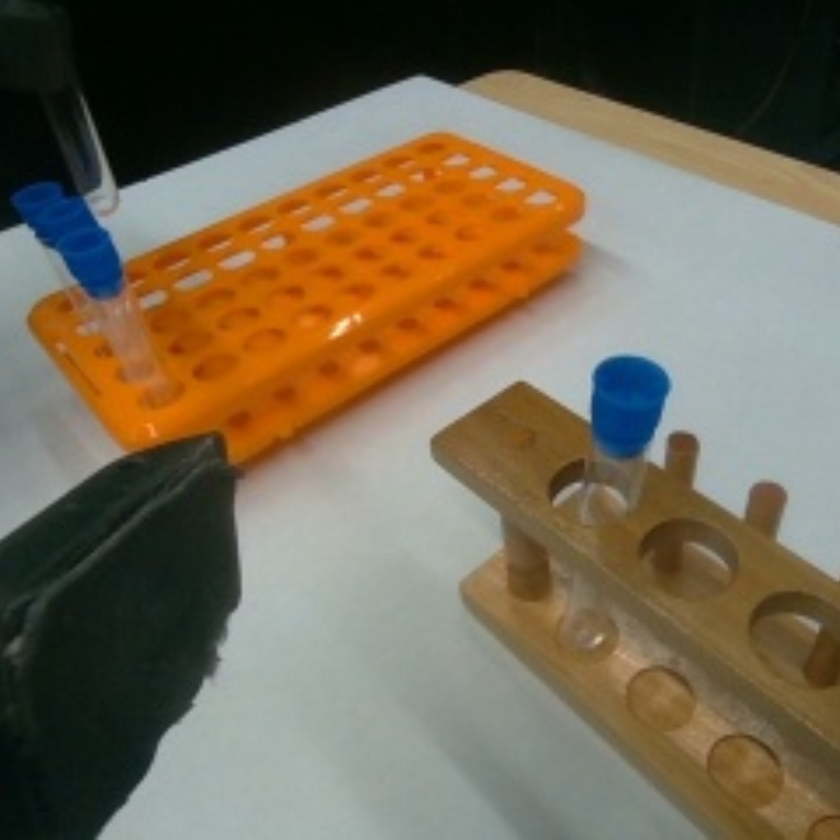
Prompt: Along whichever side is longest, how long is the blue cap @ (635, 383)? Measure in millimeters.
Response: Approximately 20 mm.

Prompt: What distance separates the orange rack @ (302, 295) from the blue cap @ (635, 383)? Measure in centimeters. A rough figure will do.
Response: Around 22 cm, point to point.

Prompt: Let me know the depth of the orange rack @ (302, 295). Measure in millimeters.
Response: Roughly 339 mm from the viewpoint.

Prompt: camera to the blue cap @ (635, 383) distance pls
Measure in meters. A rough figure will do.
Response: I'd say 0.16 m.

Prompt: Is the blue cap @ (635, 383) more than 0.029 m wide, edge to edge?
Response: No.

